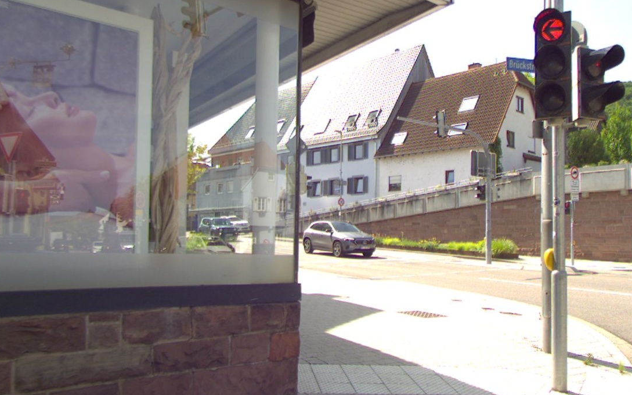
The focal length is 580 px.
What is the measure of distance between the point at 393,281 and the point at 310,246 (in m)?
13.2

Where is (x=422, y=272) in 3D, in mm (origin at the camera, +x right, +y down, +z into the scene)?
(3488, 2364, 18740)

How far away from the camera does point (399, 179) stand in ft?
150

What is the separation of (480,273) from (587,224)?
14.5m

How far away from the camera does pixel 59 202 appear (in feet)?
10.7

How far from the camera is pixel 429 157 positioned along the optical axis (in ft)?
143

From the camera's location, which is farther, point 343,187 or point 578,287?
point 343,187

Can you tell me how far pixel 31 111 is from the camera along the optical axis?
3.56 meters

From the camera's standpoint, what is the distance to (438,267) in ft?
69.1

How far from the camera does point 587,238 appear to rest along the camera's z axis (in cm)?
3029

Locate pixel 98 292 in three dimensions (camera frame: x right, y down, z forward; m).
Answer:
(-1.22, 0.51, 3.19)

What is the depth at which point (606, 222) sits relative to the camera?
29.3m

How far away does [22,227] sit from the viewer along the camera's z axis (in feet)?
11.5

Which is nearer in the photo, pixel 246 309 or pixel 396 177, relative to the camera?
pixel 246 309

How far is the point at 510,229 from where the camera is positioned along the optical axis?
33.3 meters

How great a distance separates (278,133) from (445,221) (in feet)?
87.3

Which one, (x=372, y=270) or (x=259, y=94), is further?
(x=372, y=270)

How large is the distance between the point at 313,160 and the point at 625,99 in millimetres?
26572

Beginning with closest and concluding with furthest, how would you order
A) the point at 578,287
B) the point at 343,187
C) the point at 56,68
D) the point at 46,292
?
the point at 46,292
the point at 56,68
the point at 578,287
the point at 343,187

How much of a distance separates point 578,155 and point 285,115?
1257 inches

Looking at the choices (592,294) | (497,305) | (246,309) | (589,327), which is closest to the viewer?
(589,327)

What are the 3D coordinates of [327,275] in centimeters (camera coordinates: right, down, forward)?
(35, 224, 1718)

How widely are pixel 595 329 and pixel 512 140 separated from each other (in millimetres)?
37120
